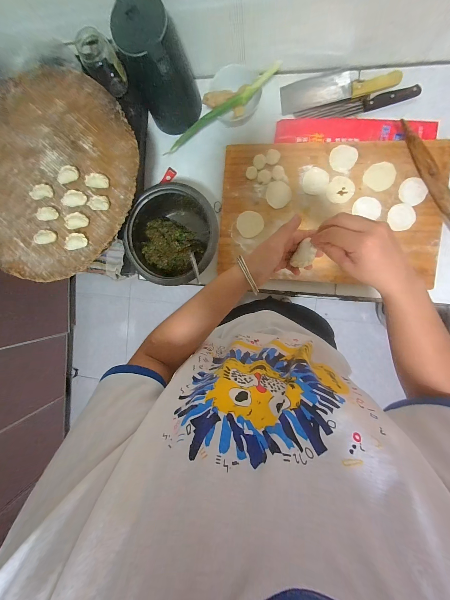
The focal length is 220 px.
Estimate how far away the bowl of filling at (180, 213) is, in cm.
60.9
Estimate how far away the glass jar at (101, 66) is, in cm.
58.1
